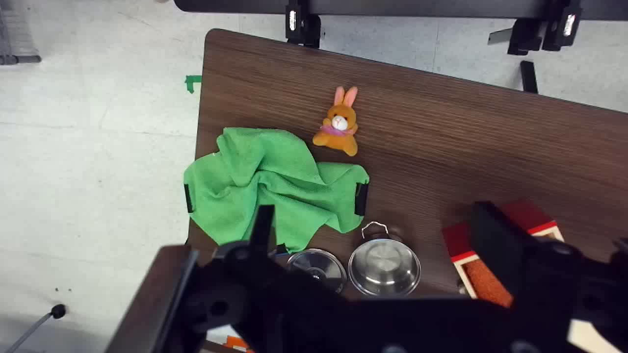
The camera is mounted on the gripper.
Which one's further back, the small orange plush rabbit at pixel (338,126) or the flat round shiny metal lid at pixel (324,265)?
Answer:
The flat round shiny metal lid, by depth.
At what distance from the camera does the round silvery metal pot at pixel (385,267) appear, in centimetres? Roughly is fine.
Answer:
54 cm or so.
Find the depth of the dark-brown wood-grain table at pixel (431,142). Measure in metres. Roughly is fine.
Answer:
Approximately 0.47 m.
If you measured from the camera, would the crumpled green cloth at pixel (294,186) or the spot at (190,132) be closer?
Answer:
The crumpled green cloth at pixel (294,186) is the nearer one.
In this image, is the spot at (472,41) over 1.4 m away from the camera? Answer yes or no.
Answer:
no
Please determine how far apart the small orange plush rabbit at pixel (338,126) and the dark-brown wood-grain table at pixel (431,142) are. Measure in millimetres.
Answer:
Somewhere around 127 mm.
